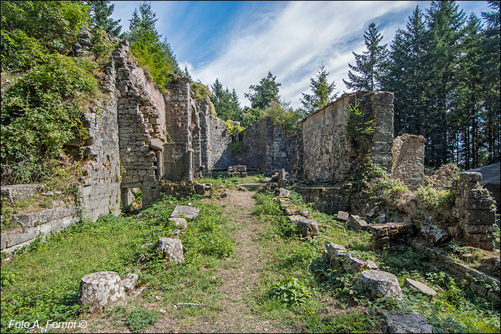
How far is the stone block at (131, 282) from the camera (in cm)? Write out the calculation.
Edge pixels: (130, 272), (130, 292)
Real size ≈ 31.0 cm
Apparent size = 292 − 272 = 20 px
Focal length ≈ 240 px
Depth = focal length × real size / apparent size = 240 × 31.0 / 20 = 372.0 cm
